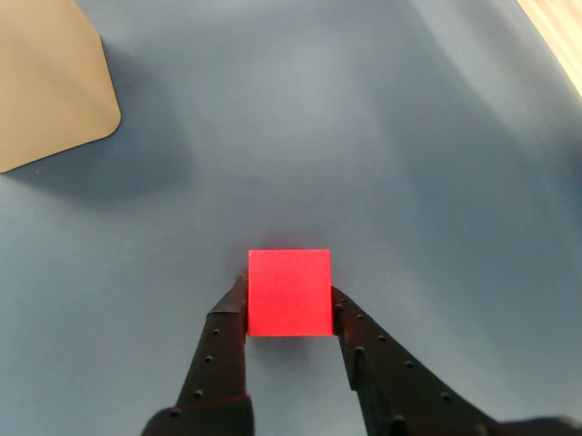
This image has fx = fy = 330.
Where in the image do you see the red cube, and how far from the camera (in inches)?
Answer:
(289, 277), 5.2in
What depth does the camera see pixel (359, 365) at? [inches] Digits only.
Answer:
3.9
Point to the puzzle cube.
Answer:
No puzzle cube visible.
How far away from the viewer does pixel (504, 213) sit? [inches] Digits only.
Answer:
7.2
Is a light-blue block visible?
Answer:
No.
